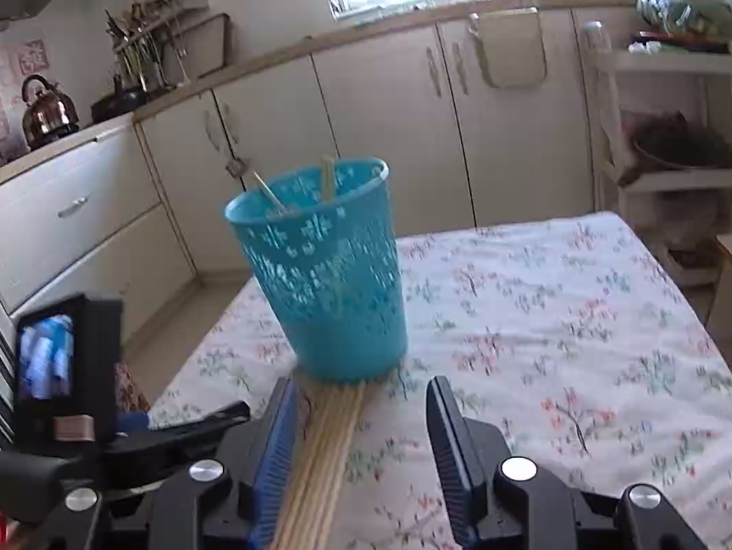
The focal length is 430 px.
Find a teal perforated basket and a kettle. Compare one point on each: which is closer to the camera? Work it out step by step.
Teal perforated basket: at (322, 264), depth ≈ 29.0 cm
Kettle: at (50, 117), depth ≈ 119.2 cm
Compare the depths: 29.0 < 119.2
Closer: teal perforated basket
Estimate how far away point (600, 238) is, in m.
0.445
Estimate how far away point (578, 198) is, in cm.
112.3
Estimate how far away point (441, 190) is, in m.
1.238
